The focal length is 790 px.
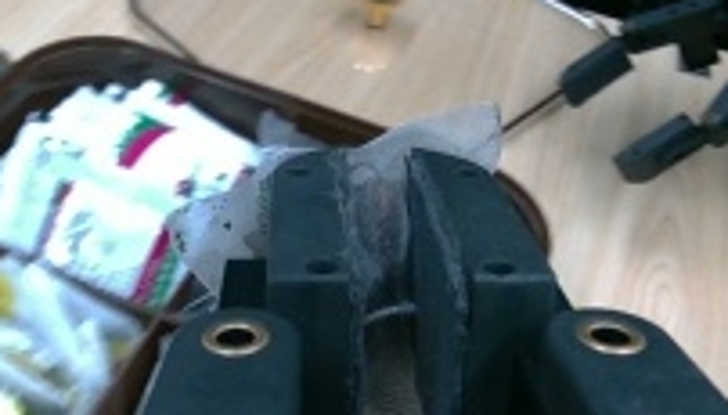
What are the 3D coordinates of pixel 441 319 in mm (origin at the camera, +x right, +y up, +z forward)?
(9, -13, 89)

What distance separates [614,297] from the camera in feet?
1.28

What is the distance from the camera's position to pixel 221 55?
47.9 centimetres

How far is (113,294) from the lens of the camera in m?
0.29

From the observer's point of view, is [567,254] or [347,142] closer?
[347,142]

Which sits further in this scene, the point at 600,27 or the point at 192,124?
the point at 600,27

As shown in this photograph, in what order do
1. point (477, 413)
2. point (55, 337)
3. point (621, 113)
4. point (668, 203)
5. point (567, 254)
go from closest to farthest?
point (477, 413), point (55, 337), point (567, 254), point (668, 203), point (621, 113)

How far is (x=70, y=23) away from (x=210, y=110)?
0.547 ft

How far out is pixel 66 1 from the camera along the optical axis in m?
0.50

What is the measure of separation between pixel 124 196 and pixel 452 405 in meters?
0.27

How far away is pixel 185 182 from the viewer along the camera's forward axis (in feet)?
1.10

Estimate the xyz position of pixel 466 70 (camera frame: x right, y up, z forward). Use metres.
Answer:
(0.064, 0.086, 0.501)

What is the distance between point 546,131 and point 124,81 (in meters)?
0.24

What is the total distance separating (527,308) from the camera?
83 mm

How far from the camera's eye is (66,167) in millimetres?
329

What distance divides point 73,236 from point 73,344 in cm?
6.2

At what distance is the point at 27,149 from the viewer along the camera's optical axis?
0.35m
